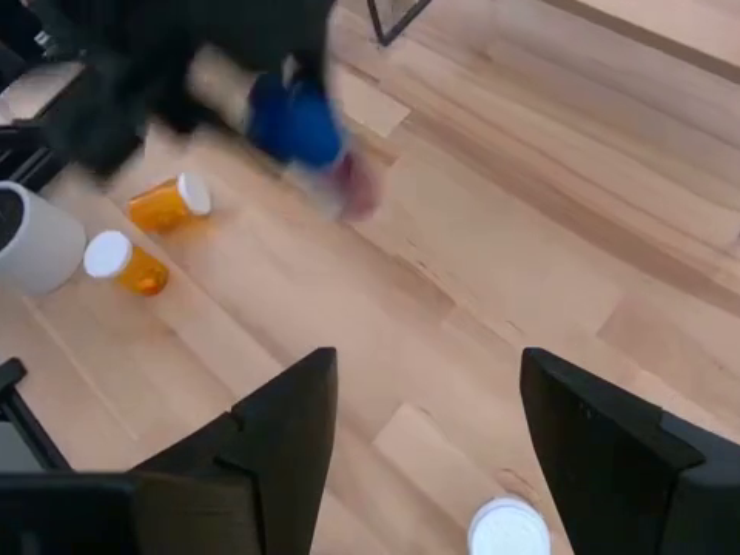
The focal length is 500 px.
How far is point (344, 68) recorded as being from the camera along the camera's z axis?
21.78 inches

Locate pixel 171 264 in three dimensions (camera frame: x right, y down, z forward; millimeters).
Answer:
(-200, -13, 514)

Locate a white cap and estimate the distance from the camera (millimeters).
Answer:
(509, 529), 274 millimeters

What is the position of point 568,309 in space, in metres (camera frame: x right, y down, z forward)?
(0.162, 0.026, 0.404)

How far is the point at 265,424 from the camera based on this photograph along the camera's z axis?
7.0 cm

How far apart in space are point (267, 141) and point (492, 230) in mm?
239

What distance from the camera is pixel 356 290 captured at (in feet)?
1.49

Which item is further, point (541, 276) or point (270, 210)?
point (270, 210)

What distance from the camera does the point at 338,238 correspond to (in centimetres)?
47.9

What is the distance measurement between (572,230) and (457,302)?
11.9 centimetres

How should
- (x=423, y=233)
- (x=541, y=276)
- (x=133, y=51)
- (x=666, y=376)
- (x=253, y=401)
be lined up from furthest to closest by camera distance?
(x=423, y=233)
(x=541, y=276)
(x=666, y=376)
(x=133, y=51)
(x=253, y=401)

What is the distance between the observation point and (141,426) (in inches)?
17.99

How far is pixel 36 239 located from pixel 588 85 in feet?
1.82

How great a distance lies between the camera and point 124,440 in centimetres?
45.6

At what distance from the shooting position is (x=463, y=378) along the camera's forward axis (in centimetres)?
40.4

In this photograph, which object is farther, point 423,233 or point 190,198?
point 190,198

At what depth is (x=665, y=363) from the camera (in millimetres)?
372

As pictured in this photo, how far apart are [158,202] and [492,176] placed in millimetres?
323
